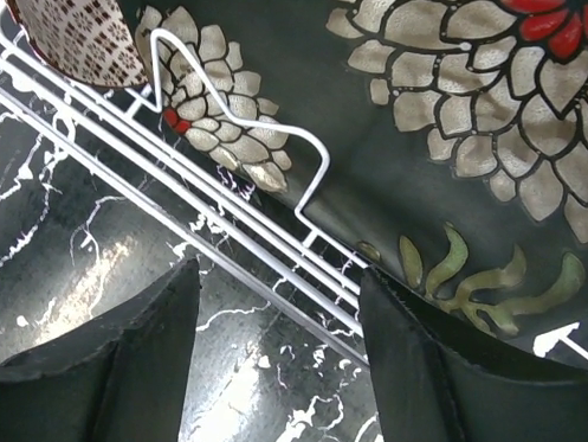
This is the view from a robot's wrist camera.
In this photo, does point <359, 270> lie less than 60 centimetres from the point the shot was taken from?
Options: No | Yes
Yes
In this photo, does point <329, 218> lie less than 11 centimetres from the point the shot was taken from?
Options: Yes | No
No
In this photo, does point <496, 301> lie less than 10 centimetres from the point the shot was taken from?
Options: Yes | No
No
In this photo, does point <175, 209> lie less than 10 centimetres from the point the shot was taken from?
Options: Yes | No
No
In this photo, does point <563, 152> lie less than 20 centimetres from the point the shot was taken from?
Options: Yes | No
Yes
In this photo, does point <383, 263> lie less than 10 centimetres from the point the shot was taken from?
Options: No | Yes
No
